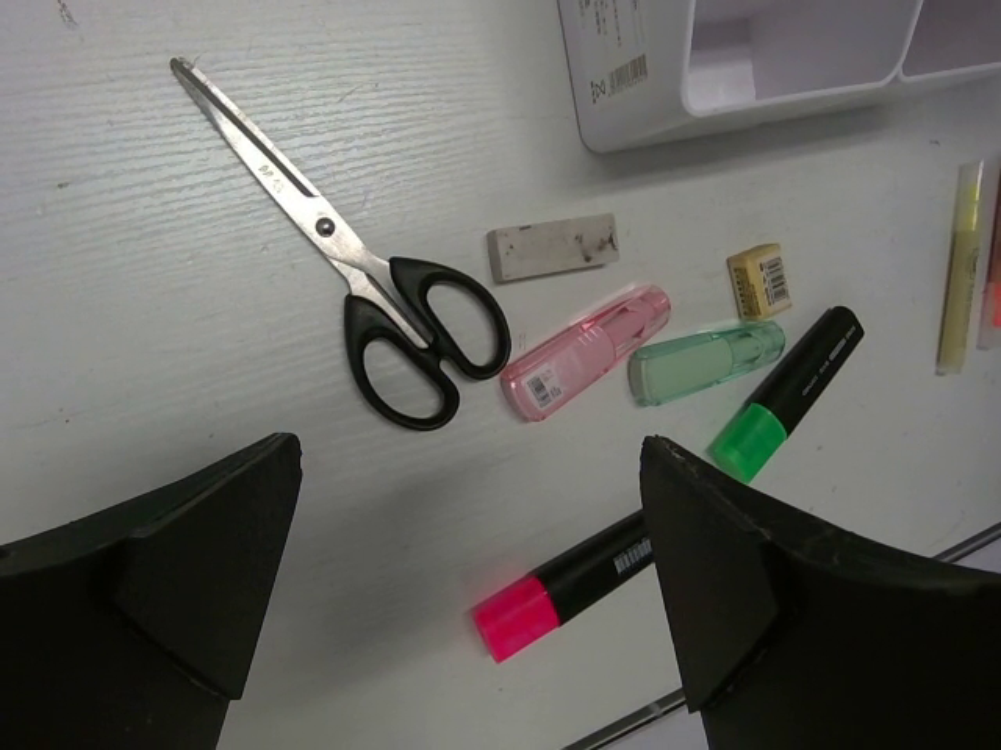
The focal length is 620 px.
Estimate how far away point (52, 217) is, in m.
0.198
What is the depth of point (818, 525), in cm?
9.0
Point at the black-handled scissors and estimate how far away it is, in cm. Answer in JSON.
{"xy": [387, 308], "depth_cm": 23.7}
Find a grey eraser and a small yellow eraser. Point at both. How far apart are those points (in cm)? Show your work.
Grey eraser: pixel (529, 250), depth ≈ 24.6 cm
Small yellow eraser: pixel (756, 269), depth ≈ 28.5 cm
Gap across the image ≈ 10.9 cm
Depth gap = 28.5 − 24.6 = 3.9 cm
Total distance = √(gap across the image² + depth gap²) = √(10.9² + 3.9²) = 11.6 cm
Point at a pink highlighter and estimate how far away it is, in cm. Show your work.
Location: (579, 355)
Edge pixels: (573, 325), (604, 374)
Span in the image = √((604 − 573)² + (374 − 325)²) = 58 px
Real span ≈ 2.5 cm
Depth = focal length × real span ÷ span in the image = 620 × 2.5 ÷ 58 = 26.7 cm
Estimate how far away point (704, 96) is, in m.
0.273
